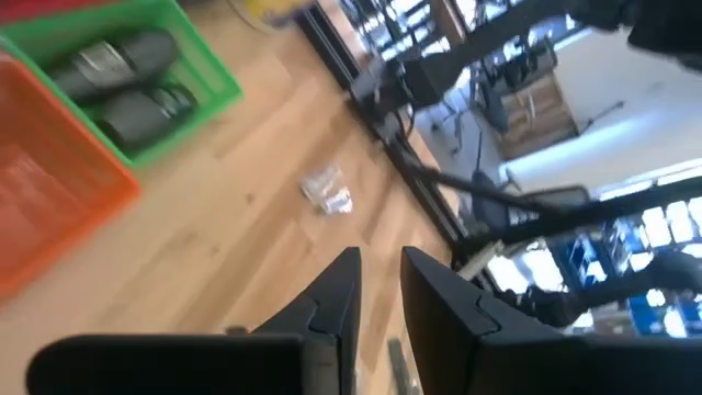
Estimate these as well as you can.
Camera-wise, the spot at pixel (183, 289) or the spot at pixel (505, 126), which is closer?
In the depth comparison of the spot at pixel (183, 289) and the spot at pixel (505, 126), the closer one is the spot at pixel (183, 289).
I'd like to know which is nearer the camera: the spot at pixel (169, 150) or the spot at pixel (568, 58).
For the spot at pixel (169, 150) versus the spot at pixel (568, 58), closer to the camera is the spot at pixel (169, 150).
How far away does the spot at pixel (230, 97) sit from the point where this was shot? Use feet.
The distance between the lens and the spot at pixel (230, 97) is 1.2 ft.
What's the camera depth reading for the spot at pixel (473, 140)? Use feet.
The estimated depth of the spot at pixel (473, 140) from the camera is 13.3 ft.
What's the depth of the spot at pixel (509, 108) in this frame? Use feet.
Looking through the camera, the spot at pixel (509, 108) is about 12.9 ft away.
